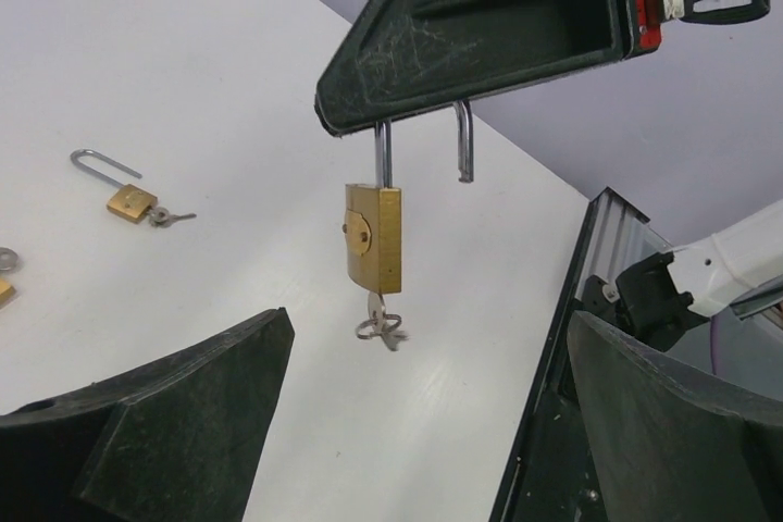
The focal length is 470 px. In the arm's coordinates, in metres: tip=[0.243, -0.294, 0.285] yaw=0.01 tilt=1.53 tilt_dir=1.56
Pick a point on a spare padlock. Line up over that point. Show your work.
Spare padlock: at (129, 200)
Spot straight below the gripper: (280, 485)
Gap right in the image ~ -0.174 m
Gap up in the image ~ 0.205 m
Image right, in the arm's axes = (cos(yaw), sin(yaw)) = (cos(0.01), sin(0.01)) = (1.000, 0.010)
Image up, in the arm's axes = (-sin(yaw), cos(yaw)) = (-0.010, 1.000)
Move = gap right * image right + gap up * image up = -0.174 * (1.000, 0.010) + 0.205 * (-0.010, 1.000) = (-0.176, 0.203) m
Target = tip + move = (0.243, -0.294) + (-0.176, 0.203) = (0.067, -0.091) m
Distance to move = sqrt((-0.176)**2 + 0.203**2) = 0.269 m
Lined up before the move (within 0.02 m)? 0.269 >= 0.02, so no
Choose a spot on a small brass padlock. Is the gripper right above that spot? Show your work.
Small brass padlock: at (375, 238)
Spot straight below the gripper: (280, 485)
Gap right in the image ~ -0.025 m, ignoring height (the point only appears right of the landing spot because of the viewpoint)
Gap up in the image ~ 0.012 m
Image right, in the arm's axes = (cos(yaw), sin(yaw)) = (cos(0.01), sin(0.01)) = (1.000, 0.010)
Image up, in the arm's axes = (-sin(yaw), cos(yaw)) = (-0.010, 1.000)
Move = gap right * image right + gap up * image up = -0.025 * (1.000, 0.010) + 0.012 * (-0.010, 1.000) = (-0.025, 0.012) m
Target = tip + move = (0.243, -0.294) + (-0.025, 0.012) = (0.218, -0.282) m
Distance to move = sqrt((-0.025)**2 + 0.012**2) = 0.028 m
Lined up (within 0.02 m)? 0.028 >= 0.02, so no
